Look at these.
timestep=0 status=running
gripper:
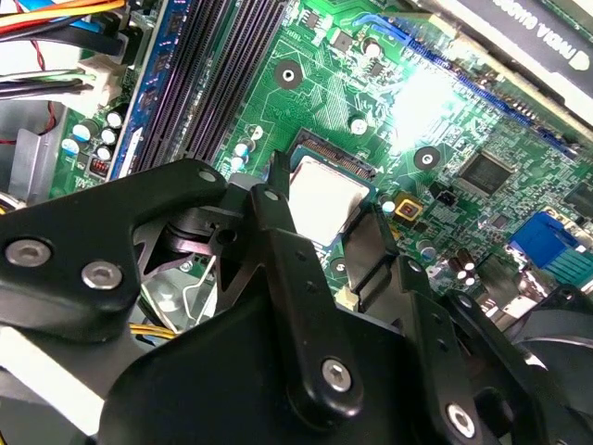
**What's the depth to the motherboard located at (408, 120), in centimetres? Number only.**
16.4

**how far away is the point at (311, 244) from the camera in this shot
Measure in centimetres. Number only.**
9.3

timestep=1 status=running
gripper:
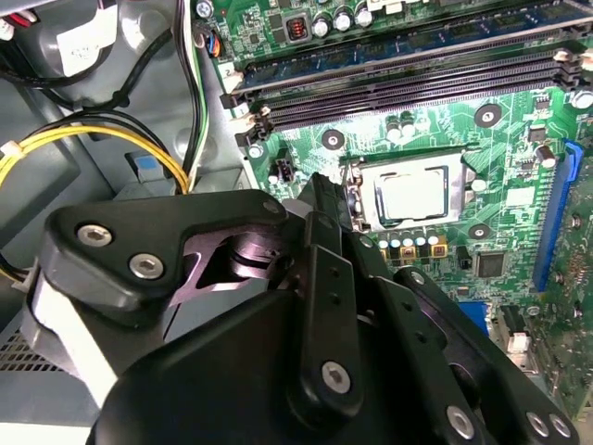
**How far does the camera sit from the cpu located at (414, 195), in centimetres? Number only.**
20.2

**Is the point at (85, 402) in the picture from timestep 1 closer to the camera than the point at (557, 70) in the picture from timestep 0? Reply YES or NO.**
NO.

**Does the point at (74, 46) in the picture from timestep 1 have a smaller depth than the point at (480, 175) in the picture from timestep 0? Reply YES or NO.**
YES.

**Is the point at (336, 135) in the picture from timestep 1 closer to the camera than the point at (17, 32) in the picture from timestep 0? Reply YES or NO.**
NO.

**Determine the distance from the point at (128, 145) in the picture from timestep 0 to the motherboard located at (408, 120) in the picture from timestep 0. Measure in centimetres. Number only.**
12.0

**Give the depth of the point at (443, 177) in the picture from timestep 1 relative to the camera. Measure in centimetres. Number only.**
19.2

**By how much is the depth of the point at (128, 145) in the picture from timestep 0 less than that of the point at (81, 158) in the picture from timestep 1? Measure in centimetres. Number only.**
8.4

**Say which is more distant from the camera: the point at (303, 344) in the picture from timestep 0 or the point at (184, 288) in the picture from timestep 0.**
point at (184, 288) in the picture from timestep 0

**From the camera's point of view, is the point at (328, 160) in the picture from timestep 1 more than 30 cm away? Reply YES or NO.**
NO.

